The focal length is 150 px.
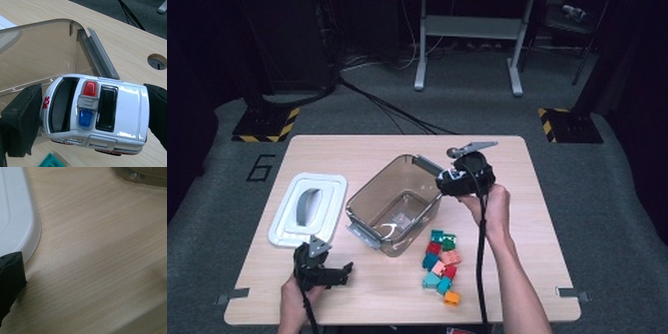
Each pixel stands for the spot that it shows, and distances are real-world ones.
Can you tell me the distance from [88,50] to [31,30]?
0.317 feet

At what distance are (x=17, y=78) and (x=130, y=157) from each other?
260 millimetres

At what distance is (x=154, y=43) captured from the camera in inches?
15.56

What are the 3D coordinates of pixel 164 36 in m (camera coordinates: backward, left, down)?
(-1.340, -0.710, -0.412)

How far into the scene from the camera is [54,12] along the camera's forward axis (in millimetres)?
446

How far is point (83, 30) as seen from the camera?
0.224 m

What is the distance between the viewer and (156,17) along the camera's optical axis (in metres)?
1.466

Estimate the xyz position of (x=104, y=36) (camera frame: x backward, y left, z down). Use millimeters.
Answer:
(-403, -54, -125)

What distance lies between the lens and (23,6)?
0.454 metres

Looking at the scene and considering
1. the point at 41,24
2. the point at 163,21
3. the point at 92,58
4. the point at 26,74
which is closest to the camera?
the point at 92,58

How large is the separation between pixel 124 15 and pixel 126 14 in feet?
0.095

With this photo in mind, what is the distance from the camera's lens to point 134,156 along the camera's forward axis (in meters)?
0.256

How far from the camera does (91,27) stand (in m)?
0.419

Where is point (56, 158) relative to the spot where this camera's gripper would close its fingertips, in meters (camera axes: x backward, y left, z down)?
(-0.119, 0.047, 0.109)

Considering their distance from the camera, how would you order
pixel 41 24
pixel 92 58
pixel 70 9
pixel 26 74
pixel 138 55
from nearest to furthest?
pixel 92 58, pixel 41 24, pixel 26 74, pixel 138 55, pixel 70 9

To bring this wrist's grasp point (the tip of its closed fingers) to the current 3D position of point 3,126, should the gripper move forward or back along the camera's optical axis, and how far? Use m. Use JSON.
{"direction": "back", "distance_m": 0.048}

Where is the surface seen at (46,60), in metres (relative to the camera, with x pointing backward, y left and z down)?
(-0.289, 0.072, -0.045)

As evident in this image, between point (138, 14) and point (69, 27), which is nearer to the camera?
point (69, 27)

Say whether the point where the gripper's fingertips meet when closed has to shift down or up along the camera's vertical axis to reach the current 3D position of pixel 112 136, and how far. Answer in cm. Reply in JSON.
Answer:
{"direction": "down", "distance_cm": 1.7}

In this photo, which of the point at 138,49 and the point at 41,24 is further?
the point at 138,49

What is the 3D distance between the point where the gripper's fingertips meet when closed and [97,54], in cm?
9.9

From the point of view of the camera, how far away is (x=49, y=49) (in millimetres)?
269

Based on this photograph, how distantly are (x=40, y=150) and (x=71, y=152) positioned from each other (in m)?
0.054

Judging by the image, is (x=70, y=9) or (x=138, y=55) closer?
(x=138, y=55)

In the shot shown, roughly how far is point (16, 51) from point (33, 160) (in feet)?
0.607

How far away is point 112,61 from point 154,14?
1437 millimetres

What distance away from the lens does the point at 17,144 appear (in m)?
0.066
